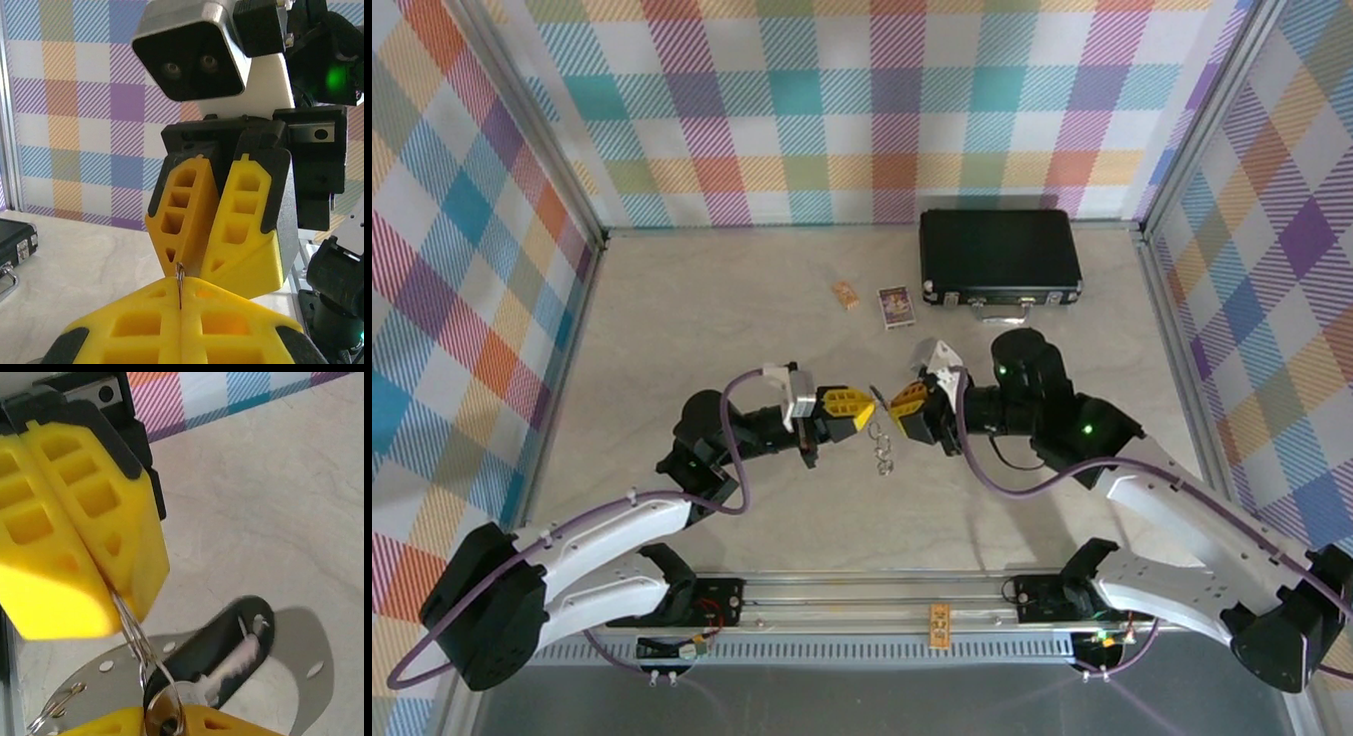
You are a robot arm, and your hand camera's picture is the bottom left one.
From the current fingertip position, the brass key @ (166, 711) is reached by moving one millimetre right, six millimetres up and one millimetre back.
